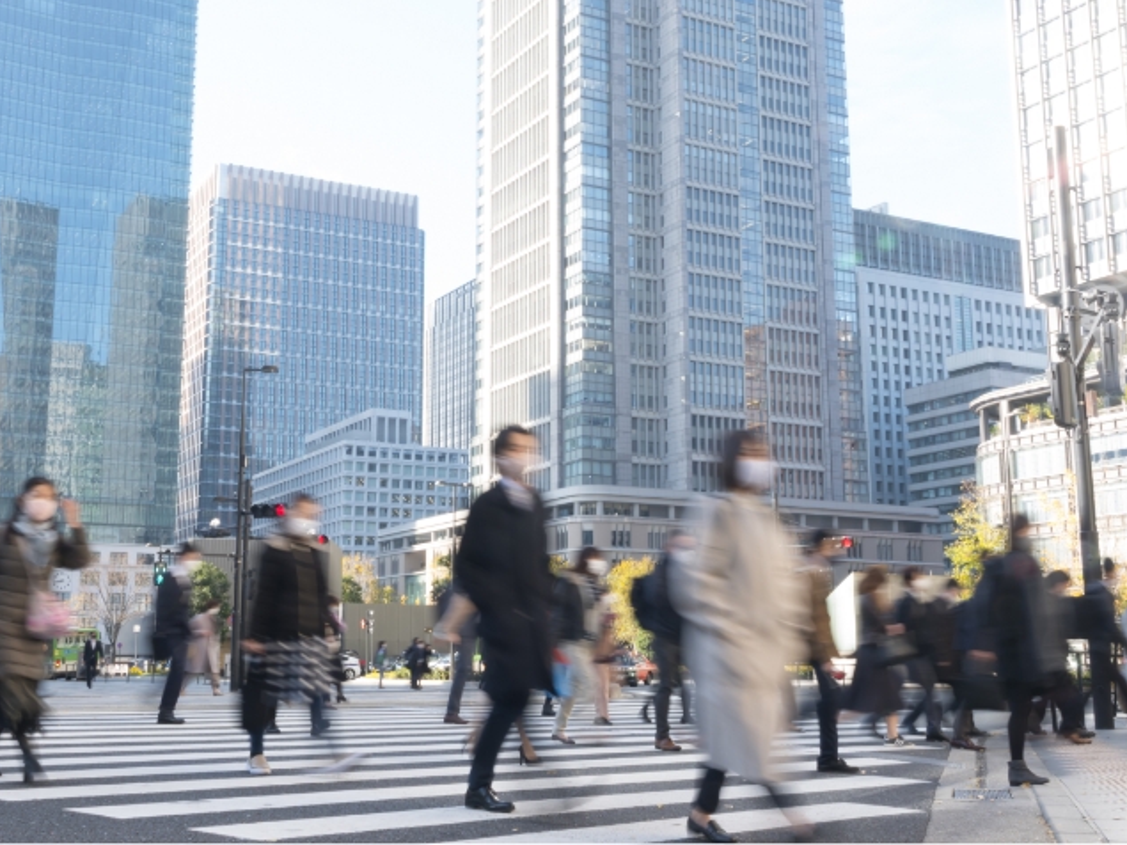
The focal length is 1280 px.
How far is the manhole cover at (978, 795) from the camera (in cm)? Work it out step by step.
Edges: (952, 794), (1012, 794)
Physical span ≈ 35.1 cm
Span in the image = 1012 − 952 = 60 px
Distance = focal length × physical span ÷ span in the image = 1280 × 35.1 ÷ 60 = 748.8 cm
